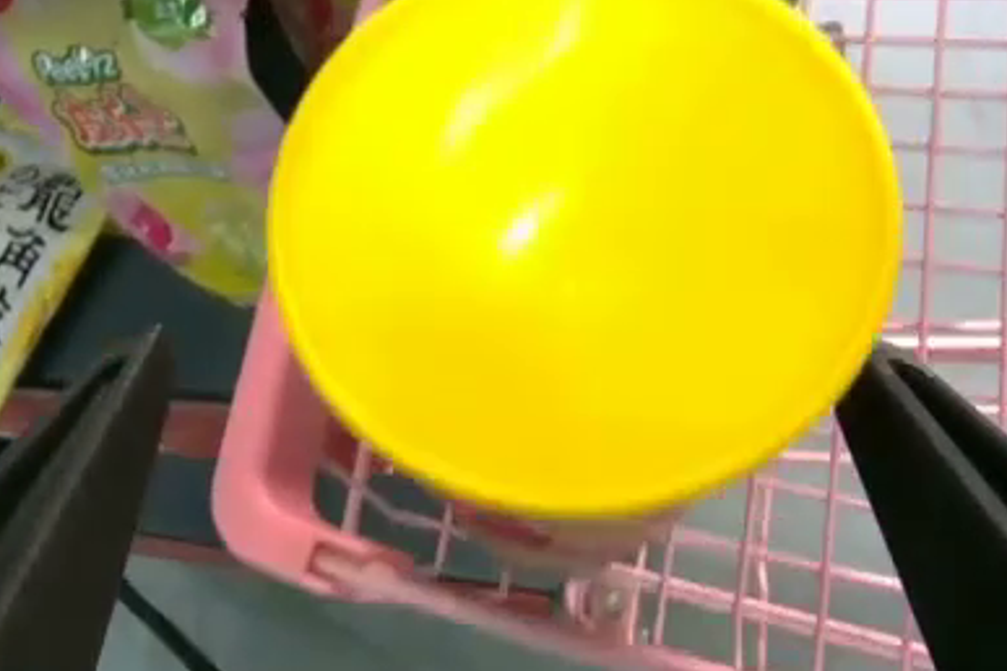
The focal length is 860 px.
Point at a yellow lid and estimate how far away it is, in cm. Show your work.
Pixel: (586, 201)
Edges: (347, 421), (819, 33)
Apparent span = √((819 − 347)² + (421 − 33)²) = 611 px
True span ≈ 6.4 cm
Depth = focal length × true span / apparent span = 860 × 6.4 / 611 = 9.0 cm
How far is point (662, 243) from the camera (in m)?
0.09
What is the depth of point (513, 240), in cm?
9.1
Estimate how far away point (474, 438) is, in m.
0.09
